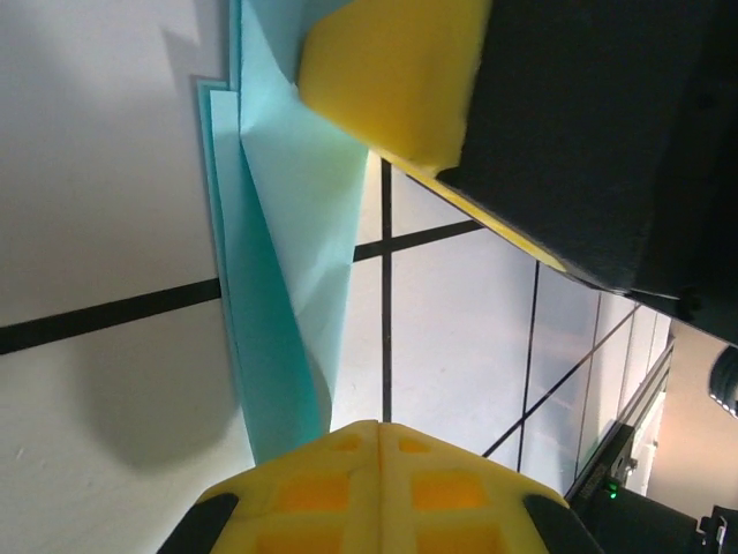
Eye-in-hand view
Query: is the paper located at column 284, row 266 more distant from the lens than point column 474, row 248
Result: No
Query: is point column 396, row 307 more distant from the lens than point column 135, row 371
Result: Yes
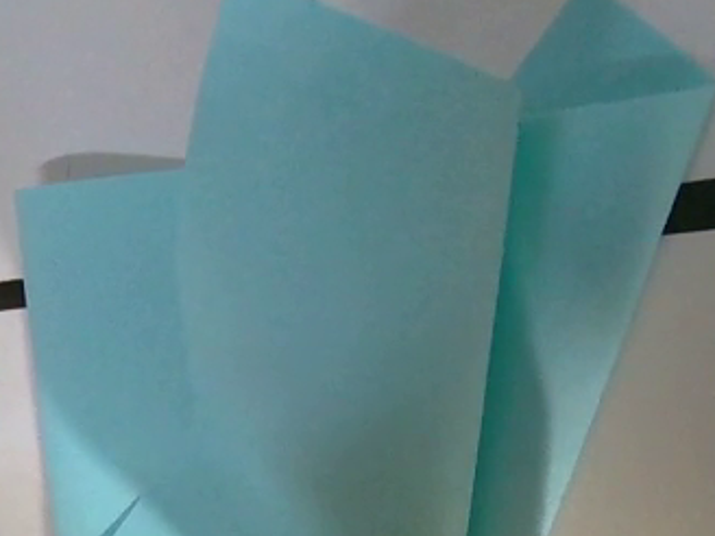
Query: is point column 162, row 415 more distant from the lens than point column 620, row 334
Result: Yes
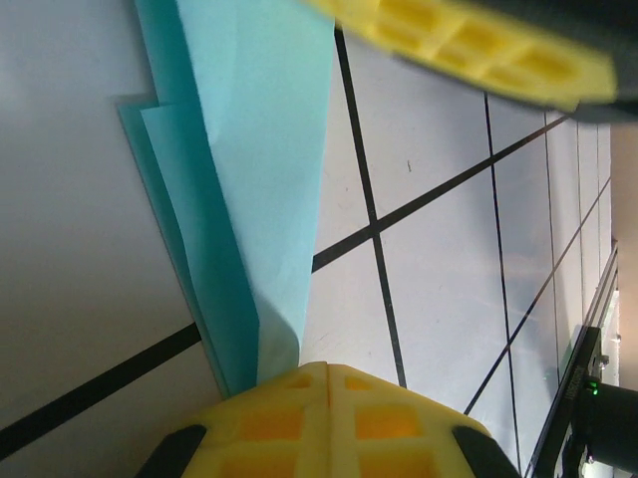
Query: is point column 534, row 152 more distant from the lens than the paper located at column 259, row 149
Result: Yes
